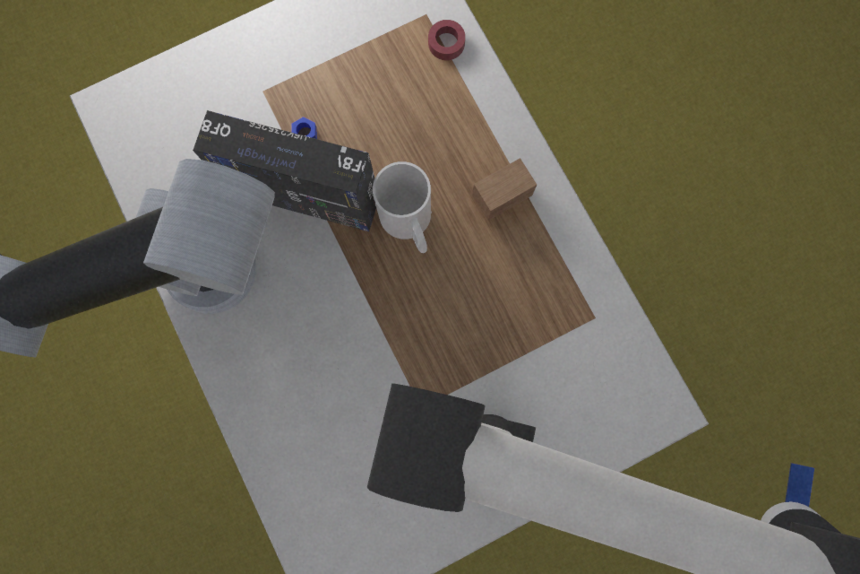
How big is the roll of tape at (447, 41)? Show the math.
True span ~ 5.8 cm
Endpoints: (447, 20), (447, 59)
Span in the image = 59 - 20 = 39 px
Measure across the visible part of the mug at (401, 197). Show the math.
True span ~ 10.4 cm
Endpoints: (401, 161), (401, 238)
Span in the image = 238 - 161 = 77 px
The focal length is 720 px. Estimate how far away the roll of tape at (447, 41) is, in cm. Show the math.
Depth = focal length * true span / span in the image = 720 * 5.8 / 39 = 107.1 cm
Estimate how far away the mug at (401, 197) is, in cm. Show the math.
Depth = focal length * true span / span in the image = 720 * 10.4 / 77 = 97.2 cm
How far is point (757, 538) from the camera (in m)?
0.470
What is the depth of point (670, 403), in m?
0.941
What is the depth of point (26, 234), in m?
1.767
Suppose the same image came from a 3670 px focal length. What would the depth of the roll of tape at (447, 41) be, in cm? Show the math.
Depth = focal length * true span / span in the image = 3670 * 5.8 / 39 = 545.8 cm
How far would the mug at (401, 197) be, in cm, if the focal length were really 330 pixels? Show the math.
Depth = focal length * true span / span in the image = 330 * 10.4 / 77 = 44.6 cm
